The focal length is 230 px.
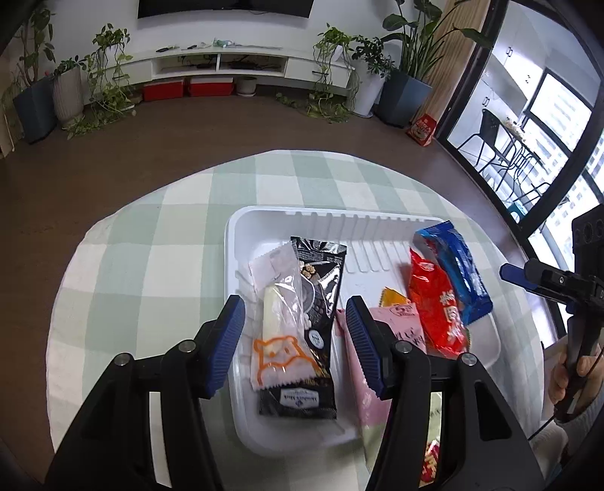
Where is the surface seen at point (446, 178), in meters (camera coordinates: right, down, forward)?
(1.226, -0.517, 1.557)

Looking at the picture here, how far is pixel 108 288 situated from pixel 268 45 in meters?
2.00

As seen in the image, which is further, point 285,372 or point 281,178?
point 281,178

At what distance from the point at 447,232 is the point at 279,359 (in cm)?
23.8

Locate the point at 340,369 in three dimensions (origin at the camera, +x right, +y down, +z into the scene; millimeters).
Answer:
(37, 104, 167)

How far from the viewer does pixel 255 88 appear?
5.329 ft

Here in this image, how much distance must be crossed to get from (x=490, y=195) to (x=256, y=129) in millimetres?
2192

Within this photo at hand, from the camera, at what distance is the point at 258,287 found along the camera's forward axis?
177mm

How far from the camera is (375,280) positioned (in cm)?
22.8

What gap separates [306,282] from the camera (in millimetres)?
191

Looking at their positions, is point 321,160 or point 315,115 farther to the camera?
point 315,115

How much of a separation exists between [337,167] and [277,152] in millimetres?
93

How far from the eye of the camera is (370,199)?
12.05 inches

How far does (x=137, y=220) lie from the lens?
208 millimetres

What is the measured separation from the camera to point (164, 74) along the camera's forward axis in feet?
3.82

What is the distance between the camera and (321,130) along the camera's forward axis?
4.673 ft

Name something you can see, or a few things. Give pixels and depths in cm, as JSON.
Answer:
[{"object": "white tray", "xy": [242, 223], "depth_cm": 20.0}]

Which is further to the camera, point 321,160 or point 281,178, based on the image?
point 321,160
